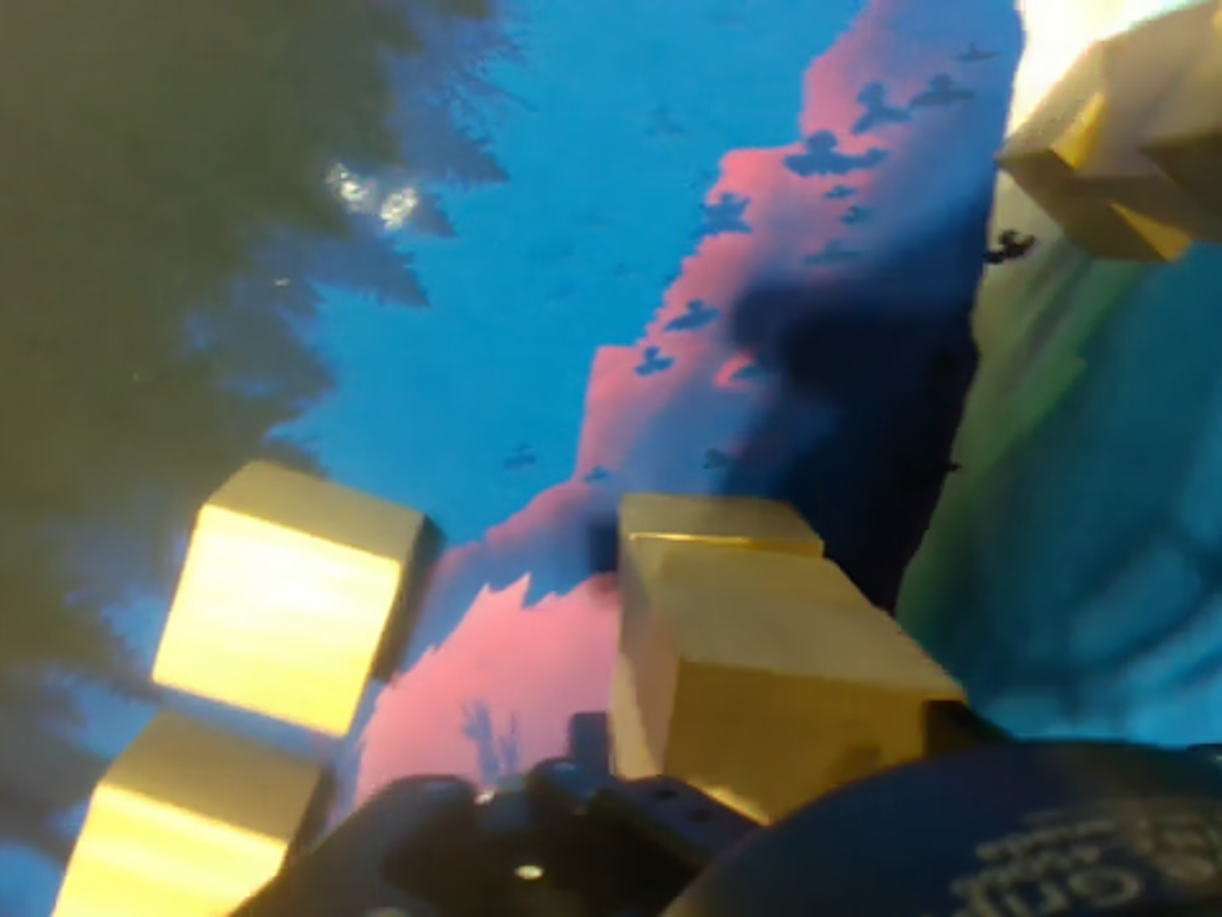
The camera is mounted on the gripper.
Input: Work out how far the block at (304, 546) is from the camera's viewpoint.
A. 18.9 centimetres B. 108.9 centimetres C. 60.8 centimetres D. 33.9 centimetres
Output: D.
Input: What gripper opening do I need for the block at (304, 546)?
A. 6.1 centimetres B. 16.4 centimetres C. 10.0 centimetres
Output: A.
